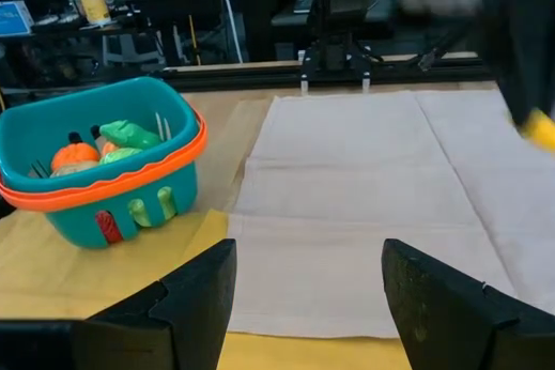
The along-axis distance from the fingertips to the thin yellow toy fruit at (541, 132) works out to 10.5 cm.
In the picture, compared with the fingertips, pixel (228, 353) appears lower.
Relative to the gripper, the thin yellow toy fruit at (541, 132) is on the right.
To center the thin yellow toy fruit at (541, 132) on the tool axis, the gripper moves 14.2 cm right and 2.2 cm up.
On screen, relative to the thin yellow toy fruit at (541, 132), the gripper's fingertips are lower.
